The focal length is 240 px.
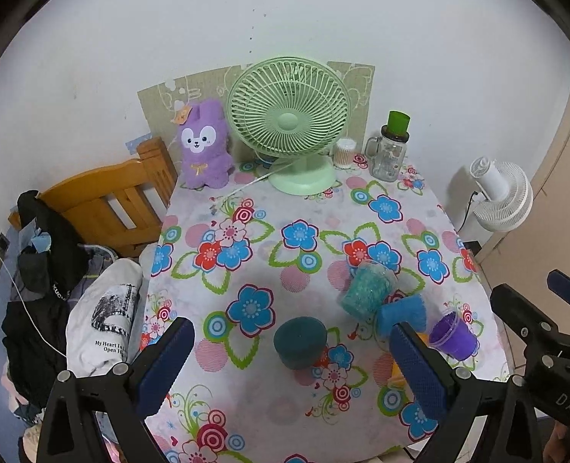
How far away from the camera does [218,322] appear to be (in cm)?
37.4

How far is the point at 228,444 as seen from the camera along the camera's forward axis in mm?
238

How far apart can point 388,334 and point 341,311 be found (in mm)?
94

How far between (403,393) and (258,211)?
47.0 centimetres

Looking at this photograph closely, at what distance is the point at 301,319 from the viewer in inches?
10.52

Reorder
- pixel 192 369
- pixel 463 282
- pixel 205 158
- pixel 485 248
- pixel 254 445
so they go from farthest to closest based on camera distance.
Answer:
pixel 485 248 > pixel 205 158 > pixel 463 282 > pixel 192 369 > pixel 254 445

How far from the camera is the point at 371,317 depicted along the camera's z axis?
36.5cm

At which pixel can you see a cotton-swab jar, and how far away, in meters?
[344,152], 0.586 meters

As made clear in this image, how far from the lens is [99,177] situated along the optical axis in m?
0.55

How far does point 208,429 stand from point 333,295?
31.8 cm

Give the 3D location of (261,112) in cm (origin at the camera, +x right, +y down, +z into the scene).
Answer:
(-4.1, -20.3, 36.0)

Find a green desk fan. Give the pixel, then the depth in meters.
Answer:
(290, 120), 0.366 meters

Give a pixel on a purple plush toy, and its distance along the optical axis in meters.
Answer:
(204, 150), 0.519 meters

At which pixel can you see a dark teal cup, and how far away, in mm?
[300,342], 248 mm

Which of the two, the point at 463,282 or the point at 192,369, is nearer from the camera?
the point at 192,369

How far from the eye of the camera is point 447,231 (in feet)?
1.56

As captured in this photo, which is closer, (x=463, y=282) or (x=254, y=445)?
(x=254, y=445)

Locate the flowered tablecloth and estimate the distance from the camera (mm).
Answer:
(288, 417), 269 mm

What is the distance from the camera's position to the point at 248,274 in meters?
0.43

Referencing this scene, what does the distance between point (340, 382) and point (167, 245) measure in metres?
0.45

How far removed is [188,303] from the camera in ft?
1.30

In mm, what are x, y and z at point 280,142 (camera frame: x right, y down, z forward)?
(-9, -165, 414)

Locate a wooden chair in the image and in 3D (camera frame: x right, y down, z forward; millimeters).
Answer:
(108, 204), at (-637, -115, 673)
